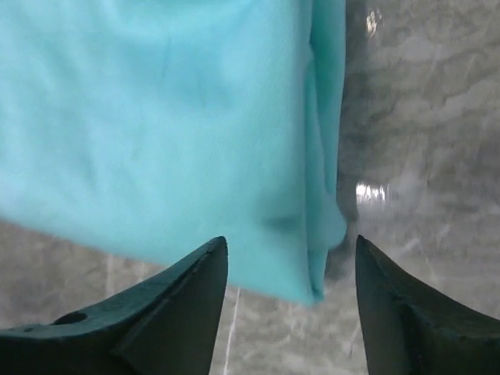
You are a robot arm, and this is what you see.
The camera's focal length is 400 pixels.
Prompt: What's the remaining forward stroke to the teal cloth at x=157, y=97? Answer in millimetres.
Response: 61 mm.

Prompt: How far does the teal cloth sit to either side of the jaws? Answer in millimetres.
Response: Left: 58 mm.

